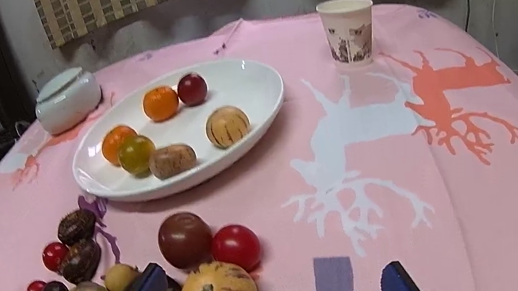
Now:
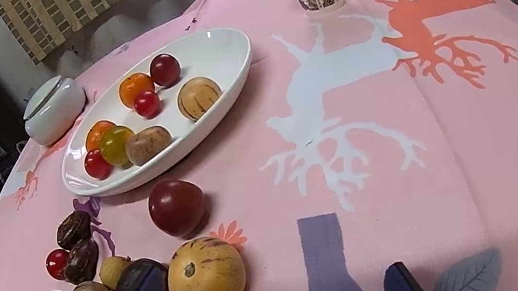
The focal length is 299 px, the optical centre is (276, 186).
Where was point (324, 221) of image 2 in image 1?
[338, 262]
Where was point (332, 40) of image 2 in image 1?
[358, 96]
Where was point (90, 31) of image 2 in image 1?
[113, 30]
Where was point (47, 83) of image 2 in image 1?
[66, 72]
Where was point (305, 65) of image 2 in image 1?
[331, 115]
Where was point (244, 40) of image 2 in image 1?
[277, 79]
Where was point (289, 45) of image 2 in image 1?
[317, 92]
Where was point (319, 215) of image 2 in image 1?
[334, 257]
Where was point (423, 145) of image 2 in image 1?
[432, 207]
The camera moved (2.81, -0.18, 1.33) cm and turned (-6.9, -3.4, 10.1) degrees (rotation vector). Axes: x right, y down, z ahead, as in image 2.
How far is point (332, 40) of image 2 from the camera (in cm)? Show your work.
Same point in image 1: (358, 96)
Lens distortion: too large to triangulate
Depth by eye ~ 26.8 cm
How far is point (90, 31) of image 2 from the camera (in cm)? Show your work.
Same point in image 1: (113, 30)
Lens distortion: too large to triangulate
Depth by eye ~ 90.3 cm
